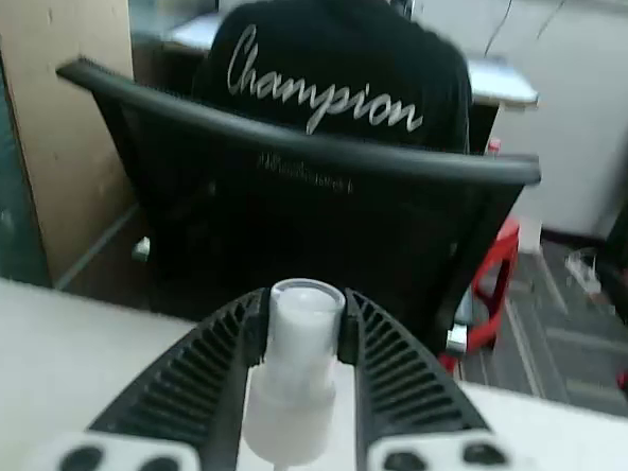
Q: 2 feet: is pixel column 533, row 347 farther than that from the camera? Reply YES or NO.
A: YES
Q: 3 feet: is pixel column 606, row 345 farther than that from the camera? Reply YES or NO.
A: YES
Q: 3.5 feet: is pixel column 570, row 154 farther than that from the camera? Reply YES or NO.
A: YES
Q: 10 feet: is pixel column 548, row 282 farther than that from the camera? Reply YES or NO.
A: NO
